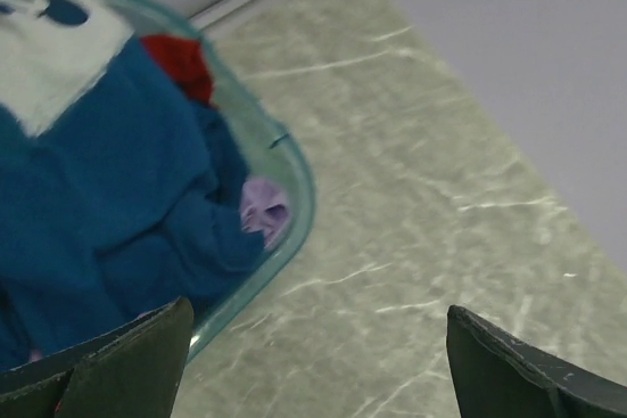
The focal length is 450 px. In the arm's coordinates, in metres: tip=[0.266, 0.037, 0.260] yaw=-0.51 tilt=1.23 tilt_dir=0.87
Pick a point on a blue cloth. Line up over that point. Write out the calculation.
Blue cloth: at (105, 218)
Going straight down, the gripper lands at: (188, 363)
Gap right in the image ≈ -0.073 m
Gap up in the image ≈ 0.067 m
Image right, in the arm's axes = (cos(yaw), sin(yaw)) = (cos(-0.51), sin(-0.51)) = (0.873, -0.488)
Image up, in the arm's axes = (-sin(yaw), cos(yaw)) = (0.488, 0.873)
Move = gap right * image right + gap up * image up = -0.073 * (0.873, -0.488) + 0.067 * (0.488, 0.873) = (-0.031, 0.094) m
New position = tip + move = (0.266, 0.037) + (-0.031, 0.094) = (0.235, 0.131) m
Distance to move = sqrt((-0.031)^2 + 0.094^2) = 0.099 m
Lined up already (within 0.02 m)? 0.099 >= 0.02, so no
